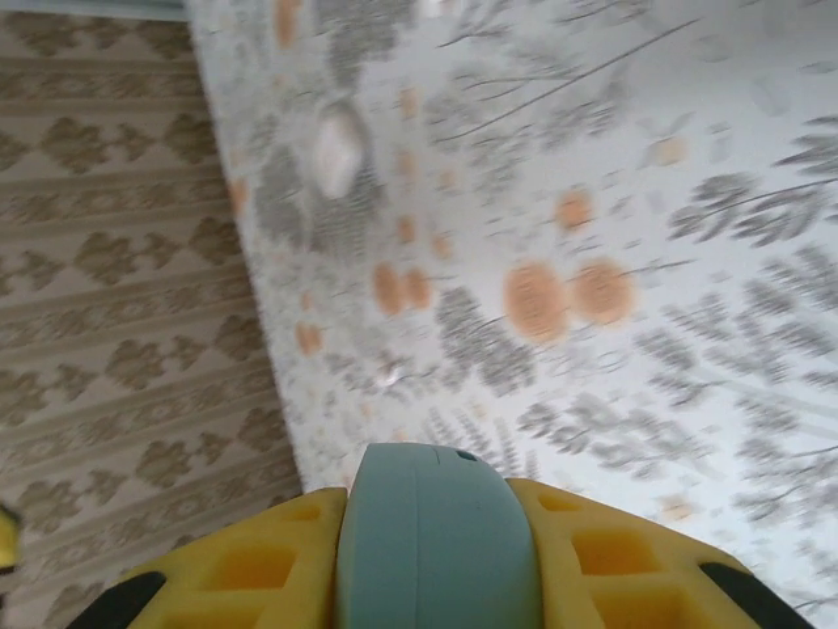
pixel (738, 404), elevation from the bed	0.0 centimetres
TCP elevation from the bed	14.2 centimetres
